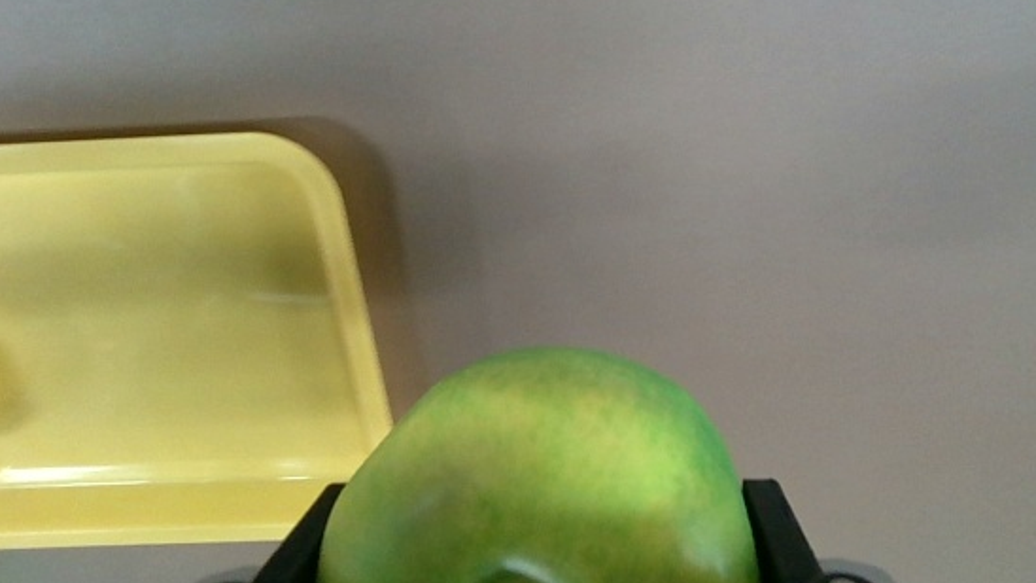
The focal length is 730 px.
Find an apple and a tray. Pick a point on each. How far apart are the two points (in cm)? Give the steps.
Apple: at (545, 530), depth ≈ 11.4 cm
Tray: at (188, 383), depth ≈ 43.2 cm
Offset in the image plane ≈ 24.1 cm
Depth offset = 43.2 - 11.4 = 31.8 cm
Distance = √(offset in the image plane² + depth offset²) = √(24.1² + 31.8²) = 39.9 cm
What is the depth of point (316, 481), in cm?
46.2
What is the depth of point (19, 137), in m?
0.368
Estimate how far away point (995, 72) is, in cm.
34.8
